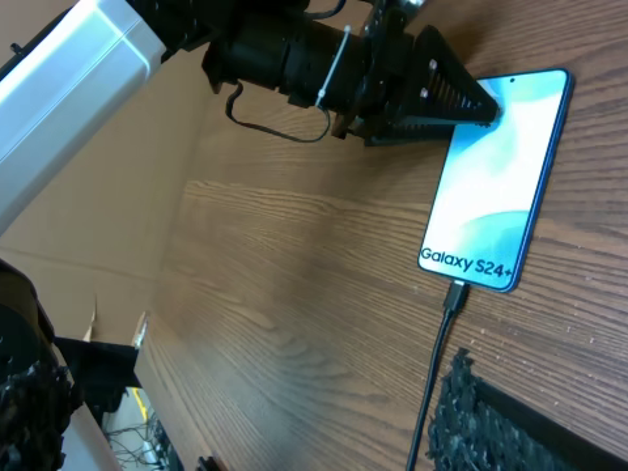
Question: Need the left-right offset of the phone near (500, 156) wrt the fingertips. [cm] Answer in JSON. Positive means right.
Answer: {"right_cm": 17.8}

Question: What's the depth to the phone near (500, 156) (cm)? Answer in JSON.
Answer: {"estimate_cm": 31.1}

